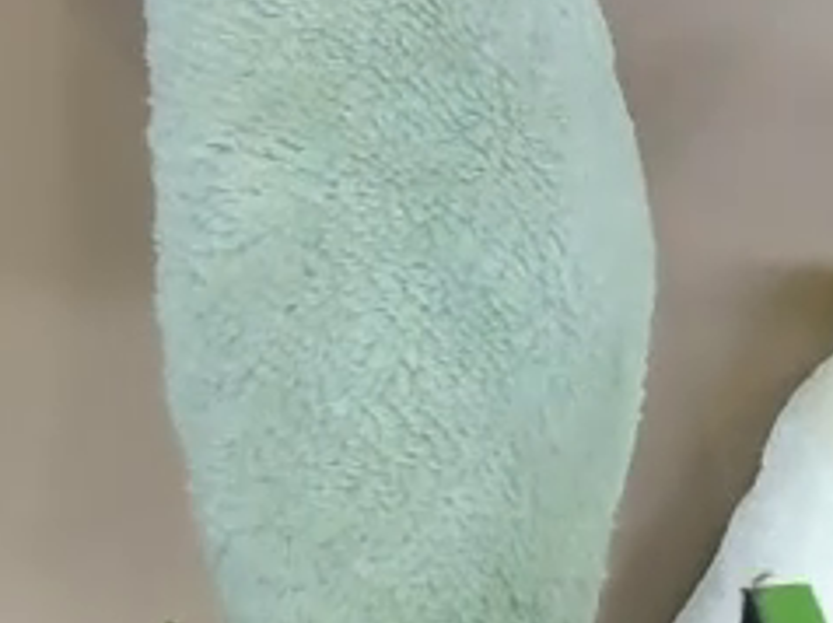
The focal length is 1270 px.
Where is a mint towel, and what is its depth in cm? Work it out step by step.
Pixel: (397, 173)
Endpoints: (158, 303), (649, 225)
Span in the image = sqrt((649 - 158)**2 + (303 - 225)**2) = 497 px
Real span ~ 5.9 cm
Depth = focal length * real span / span in the image = 1270 * 5.9 / 497 = 15.1 cm
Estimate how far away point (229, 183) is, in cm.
14.0
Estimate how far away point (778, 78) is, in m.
0.264
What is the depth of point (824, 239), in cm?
27.8
